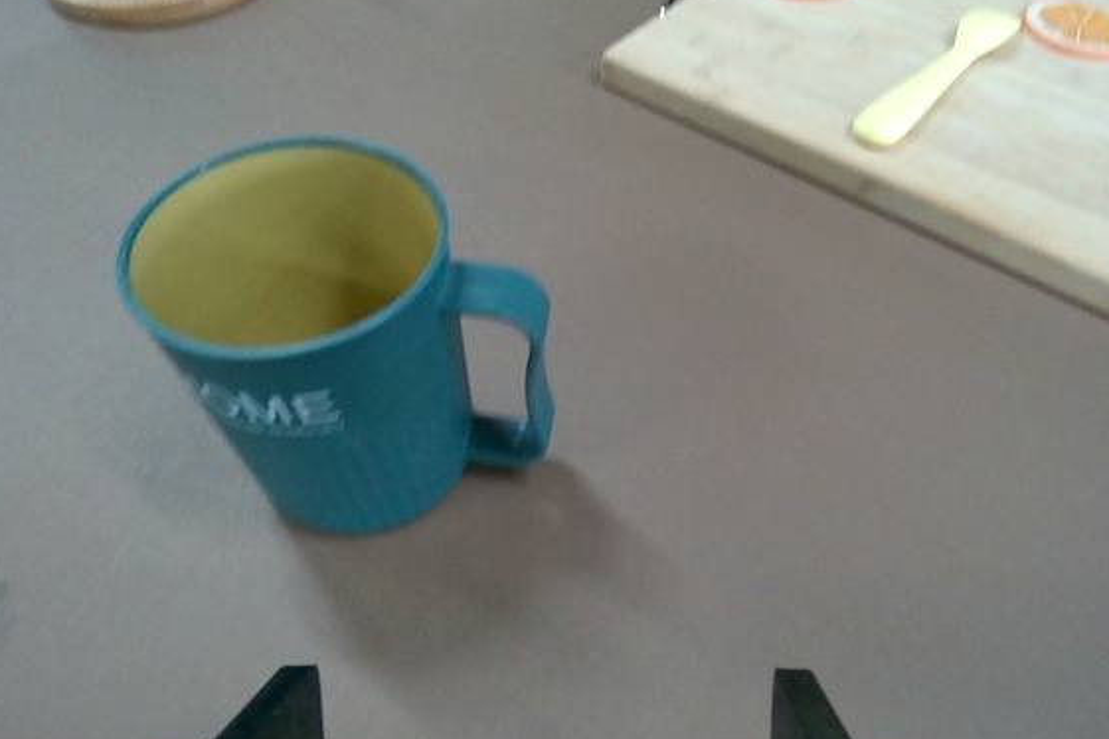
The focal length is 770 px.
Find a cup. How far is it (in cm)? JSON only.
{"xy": [313, 356], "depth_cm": 17.7}
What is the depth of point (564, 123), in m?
0.39
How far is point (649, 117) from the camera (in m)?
0.39
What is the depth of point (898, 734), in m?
0.22
